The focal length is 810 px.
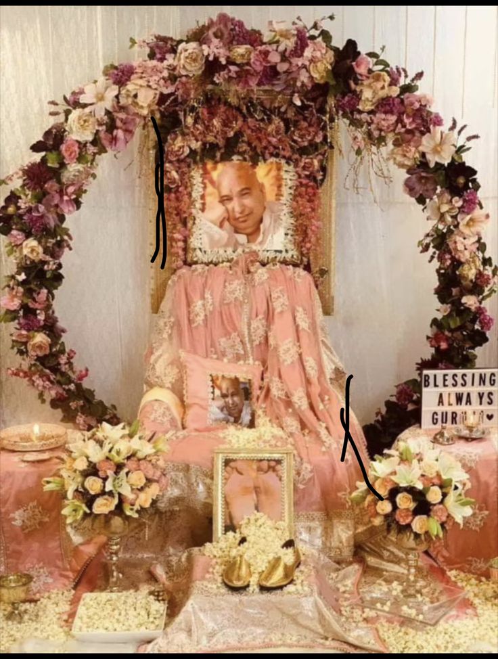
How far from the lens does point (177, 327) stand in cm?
410

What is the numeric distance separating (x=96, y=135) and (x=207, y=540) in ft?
6.31

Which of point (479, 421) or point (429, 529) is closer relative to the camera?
point (429, 529)

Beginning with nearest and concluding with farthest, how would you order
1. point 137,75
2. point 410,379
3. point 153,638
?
1. point 153,638
2. point 137,75
3. point 410,379

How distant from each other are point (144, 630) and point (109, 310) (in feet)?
6.25

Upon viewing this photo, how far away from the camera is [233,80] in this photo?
3734 millimetres

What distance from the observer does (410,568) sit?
10.6 feet

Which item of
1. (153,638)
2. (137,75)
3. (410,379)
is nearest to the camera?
(153,638)

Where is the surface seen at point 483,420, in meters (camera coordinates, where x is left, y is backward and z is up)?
(-1.08, -3.72, -0.42)

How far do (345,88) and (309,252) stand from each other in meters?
0.86

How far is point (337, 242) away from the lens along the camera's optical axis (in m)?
4.36

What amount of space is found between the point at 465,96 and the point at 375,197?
699mm

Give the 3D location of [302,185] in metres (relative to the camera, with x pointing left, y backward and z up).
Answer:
(-0.28, -4.13, 0.74)

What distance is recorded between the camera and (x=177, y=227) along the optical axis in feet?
13.6

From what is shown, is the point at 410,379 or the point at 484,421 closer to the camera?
the point at 484,421

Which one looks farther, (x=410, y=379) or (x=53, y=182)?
(x=410, y=379)

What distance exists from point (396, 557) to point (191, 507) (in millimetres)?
916

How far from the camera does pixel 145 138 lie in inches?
161

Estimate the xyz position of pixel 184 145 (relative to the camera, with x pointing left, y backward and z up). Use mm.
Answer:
(323, -4031, 919)

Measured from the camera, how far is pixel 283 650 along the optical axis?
2.80m

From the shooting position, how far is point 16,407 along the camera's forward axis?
14.1 feet

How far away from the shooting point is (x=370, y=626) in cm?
301

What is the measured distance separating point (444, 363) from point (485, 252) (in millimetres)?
622
